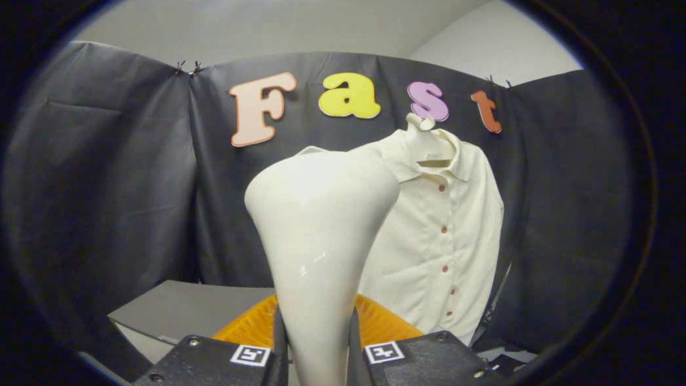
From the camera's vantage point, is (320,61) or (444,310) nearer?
(444,310)

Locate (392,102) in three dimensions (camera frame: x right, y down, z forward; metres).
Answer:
(0.200, -0.408, 0.760)

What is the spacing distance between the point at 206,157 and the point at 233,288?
0.50 metres

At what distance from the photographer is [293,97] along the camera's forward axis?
690mm

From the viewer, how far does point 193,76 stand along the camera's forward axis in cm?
62.9

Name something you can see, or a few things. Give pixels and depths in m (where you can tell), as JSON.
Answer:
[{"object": "cream-white garment steamer", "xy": [318, 248], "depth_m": 0.099}, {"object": "white hanger", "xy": [422, 131]}, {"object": "grey tabletop", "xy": [184, 310], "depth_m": 0.304}, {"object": "cream button-up shirt", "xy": [442, 235], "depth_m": 0.405}]

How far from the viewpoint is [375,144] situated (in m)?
0.43

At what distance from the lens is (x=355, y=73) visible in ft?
2.40

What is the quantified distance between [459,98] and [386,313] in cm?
107.5

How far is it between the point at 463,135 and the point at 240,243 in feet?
3.39

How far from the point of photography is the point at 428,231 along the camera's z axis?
1.318 feet

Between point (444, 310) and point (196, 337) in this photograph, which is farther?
point (444, 310)

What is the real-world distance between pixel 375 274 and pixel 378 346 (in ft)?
1.10

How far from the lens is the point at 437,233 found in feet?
1.32

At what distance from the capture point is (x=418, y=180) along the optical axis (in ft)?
1.35

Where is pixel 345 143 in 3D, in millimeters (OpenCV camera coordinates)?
(11, -194, 718)

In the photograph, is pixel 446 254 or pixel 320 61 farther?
pixel 320 61

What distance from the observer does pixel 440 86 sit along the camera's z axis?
80.4cm
